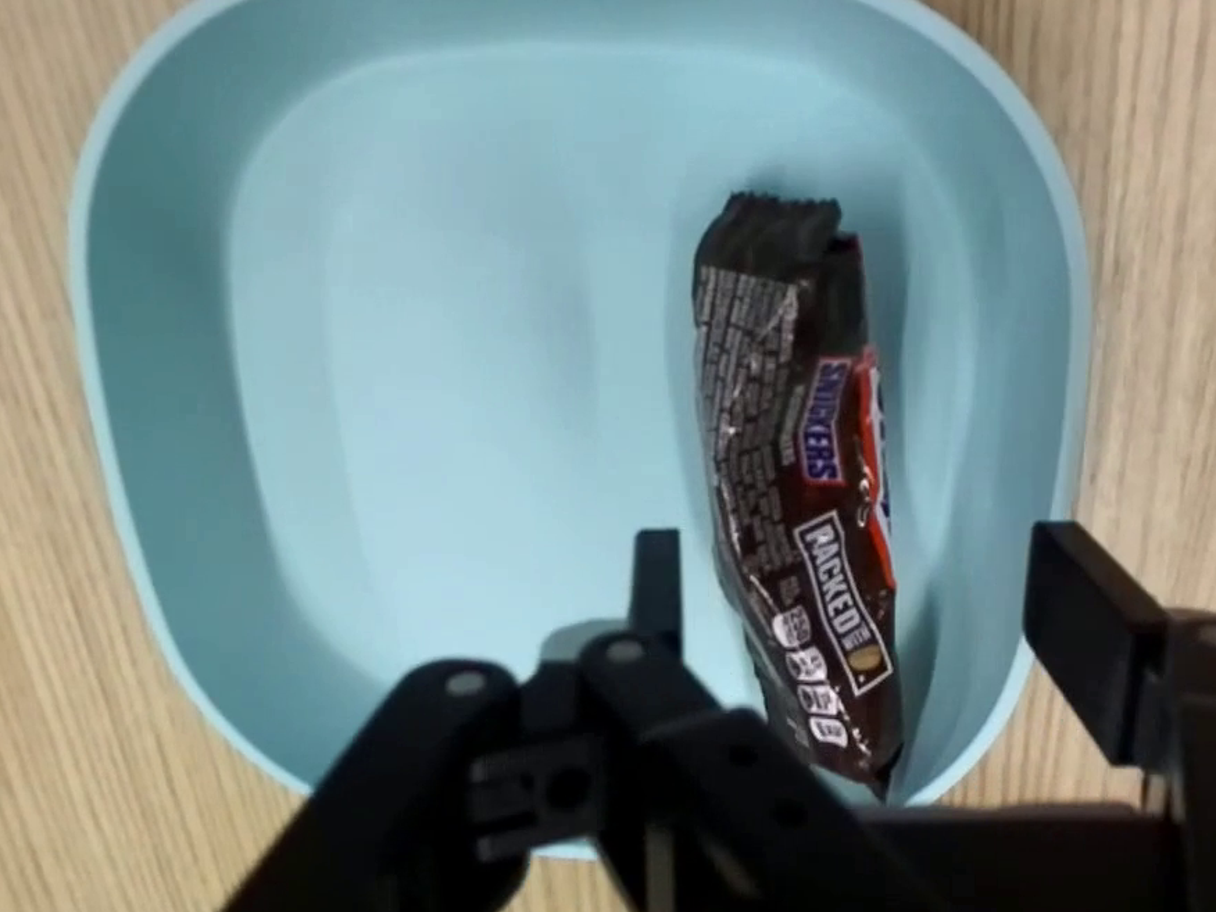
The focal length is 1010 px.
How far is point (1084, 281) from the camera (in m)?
0.168
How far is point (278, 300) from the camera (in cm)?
21.4
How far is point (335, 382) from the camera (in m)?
0.221
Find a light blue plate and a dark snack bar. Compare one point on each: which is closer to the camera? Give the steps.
Light blue plate: at (407, 175), depth ~ 20.1 cm
Dark snack bar: at (783, 351), depth ~ 17.3 cm
Depths: 17.3 < 20.1
Closer to the camera: dark snack bar
